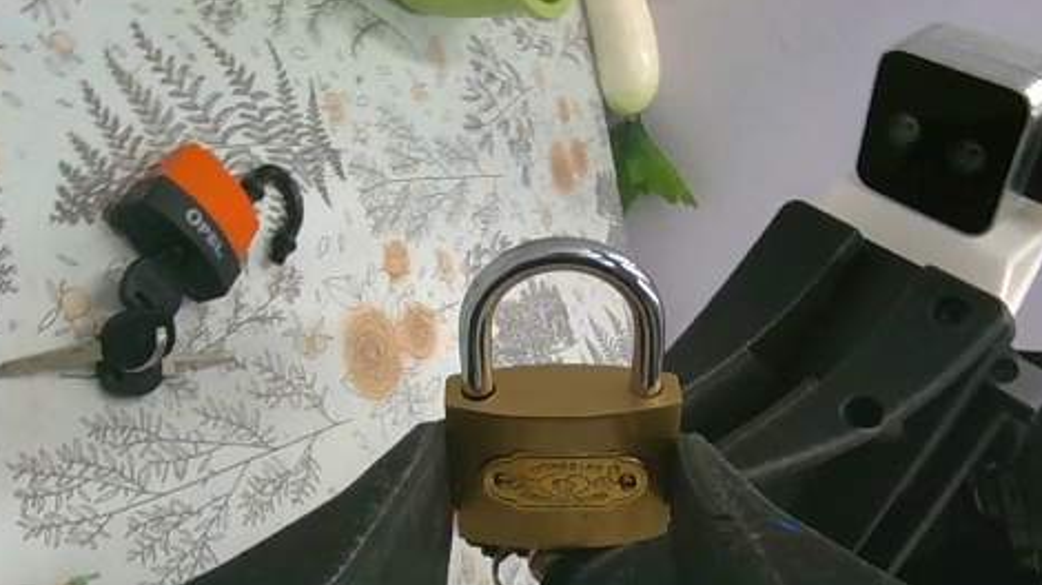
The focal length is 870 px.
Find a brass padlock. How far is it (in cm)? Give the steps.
Pixel: (559, 448)
Opposite edges: (554, 238), (571, 547)
Apparent size = √((571 - 554)² + (547 - 238)²) = 309 px
Actual size ≈ 5.0 cm
Distance = focal length · actual size / apparent size = 870 · 5.0 / 309 = 14.1 cm
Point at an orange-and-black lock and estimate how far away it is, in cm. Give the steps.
Pixel: (185, 216)
Opposite edges: (166, 158), (248, 257)
Apparent size = √((248 - 166)² + (257 - 158)²) = 129 px
Actual size ≈ 4.5 cm
Distance = focal length · actual size / apparent size = 870 · 4.5 / 129 = 30.3 cm
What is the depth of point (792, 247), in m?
0.22
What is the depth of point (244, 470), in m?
0.34
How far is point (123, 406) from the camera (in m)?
0.29
